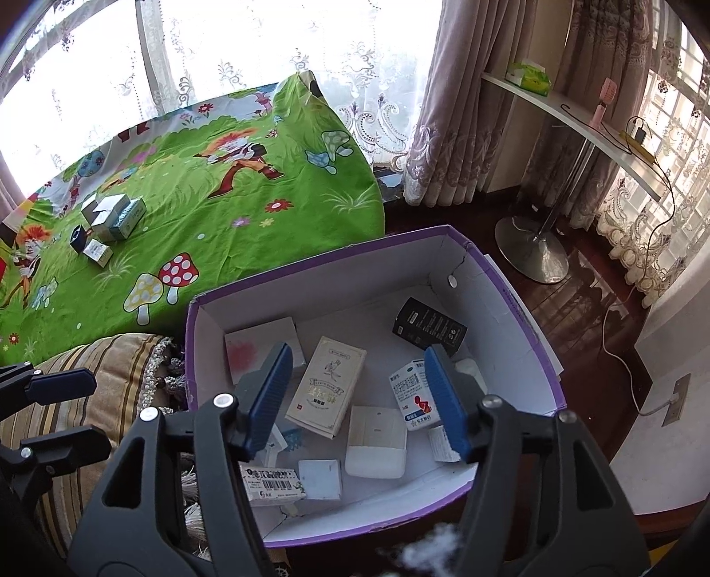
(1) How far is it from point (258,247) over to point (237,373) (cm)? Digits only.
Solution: 14
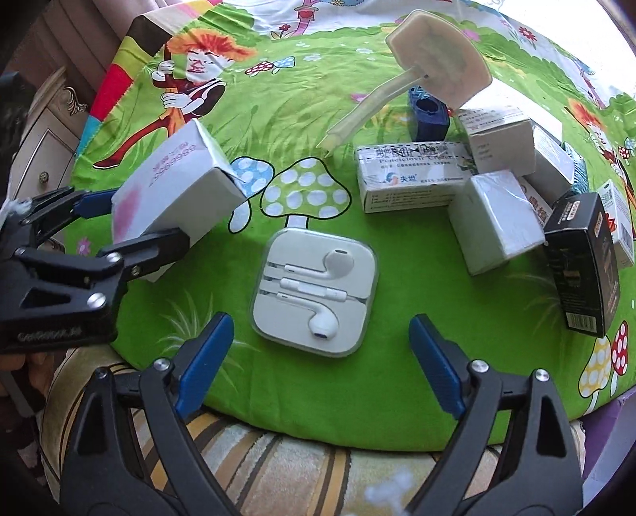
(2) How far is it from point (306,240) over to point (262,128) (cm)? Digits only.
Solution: 12
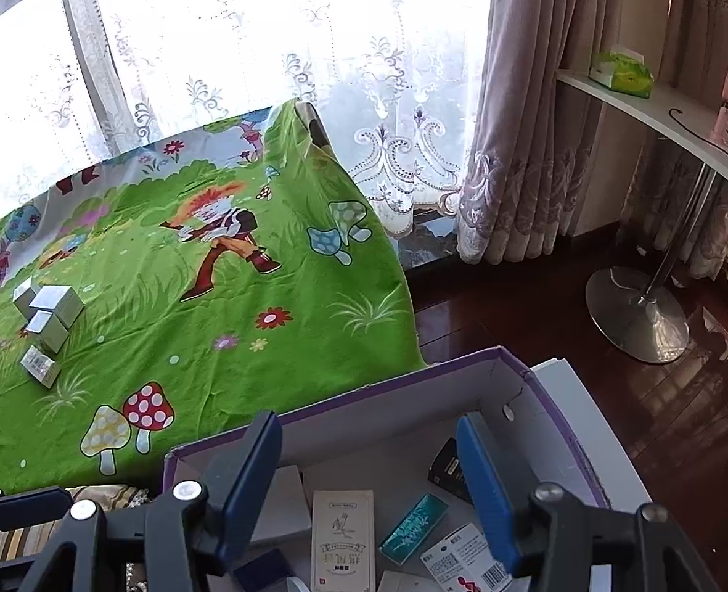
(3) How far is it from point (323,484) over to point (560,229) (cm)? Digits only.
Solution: 115
